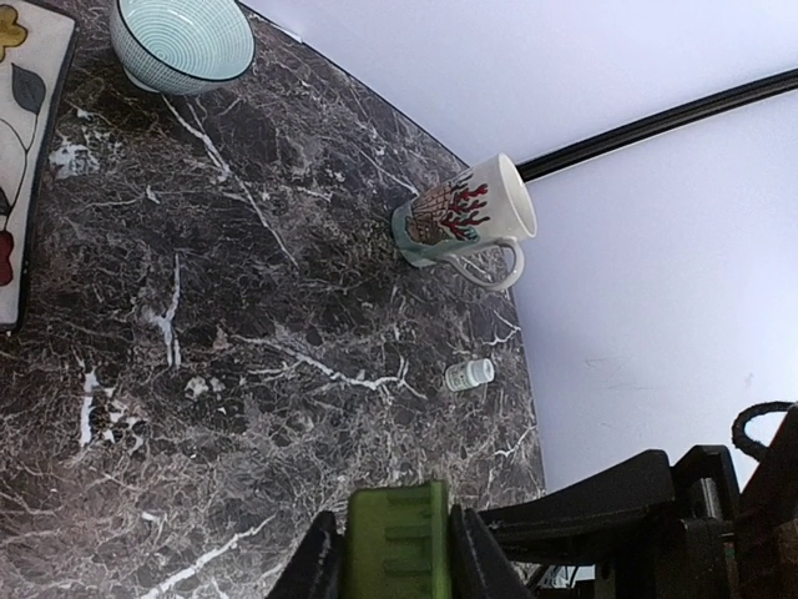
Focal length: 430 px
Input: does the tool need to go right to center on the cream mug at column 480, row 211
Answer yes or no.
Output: yes
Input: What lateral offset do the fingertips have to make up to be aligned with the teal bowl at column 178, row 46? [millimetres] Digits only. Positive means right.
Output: -161
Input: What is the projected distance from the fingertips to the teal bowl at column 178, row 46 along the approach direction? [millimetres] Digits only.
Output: 247
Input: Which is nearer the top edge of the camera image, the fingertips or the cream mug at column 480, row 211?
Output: the cream mug at column 480, row 211
